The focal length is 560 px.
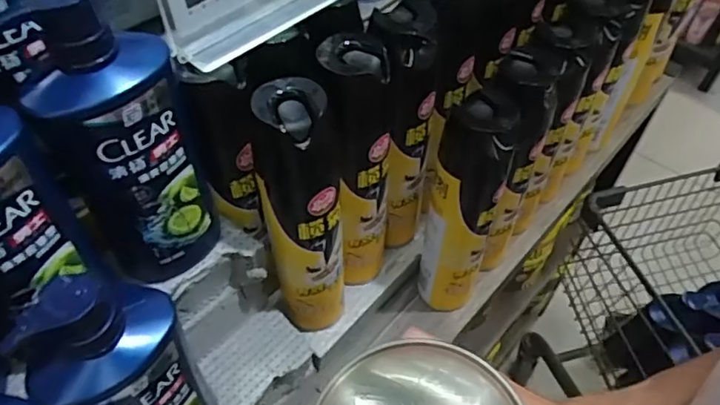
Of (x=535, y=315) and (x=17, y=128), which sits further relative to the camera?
(x=535, y=315)

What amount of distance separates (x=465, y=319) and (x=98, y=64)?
0.472 meters

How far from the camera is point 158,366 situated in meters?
0.351

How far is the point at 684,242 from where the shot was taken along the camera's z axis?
44.39 inches

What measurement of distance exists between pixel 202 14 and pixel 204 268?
196mm

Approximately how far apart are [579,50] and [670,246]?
781 mm

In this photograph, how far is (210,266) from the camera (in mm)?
460

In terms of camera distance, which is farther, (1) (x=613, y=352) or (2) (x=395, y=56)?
(1) (x=613, y=352)

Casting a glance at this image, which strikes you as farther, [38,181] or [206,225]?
[206,225]

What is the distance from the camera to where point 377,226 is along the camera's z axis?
0.552m

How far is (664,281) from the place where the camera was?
112.8 cm

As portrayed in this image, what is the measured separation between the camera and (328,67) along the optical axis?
1.364 feet

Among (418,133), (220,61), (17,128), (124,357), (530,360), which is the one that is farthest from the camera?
(530,360)

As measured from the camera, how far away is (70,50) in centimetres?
30.8

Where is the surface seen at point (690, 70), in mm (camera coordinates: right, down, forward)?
(1179, -471, 2007)

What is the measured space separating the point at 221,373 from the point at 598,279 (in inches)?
31.69

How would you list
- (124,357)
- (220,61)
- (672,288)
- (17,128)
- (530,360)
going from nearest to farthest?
(17,128)
(124,357)
(220,61)
(672,288)
(530,360)

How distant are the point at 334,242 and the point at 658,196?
0.771 metres

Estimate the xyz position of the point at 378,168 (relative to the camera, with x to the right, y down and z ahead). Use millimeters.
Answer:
(16, -29, 488)

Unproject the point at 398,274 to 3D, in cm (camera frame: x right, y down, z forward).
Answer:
(4.3, 8.1, 63.8)

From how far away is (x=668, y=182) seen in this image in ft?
3.271

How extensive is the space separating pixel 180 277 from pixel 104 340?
0.420 feet

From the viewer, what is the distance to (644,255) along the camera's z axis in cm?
112.8
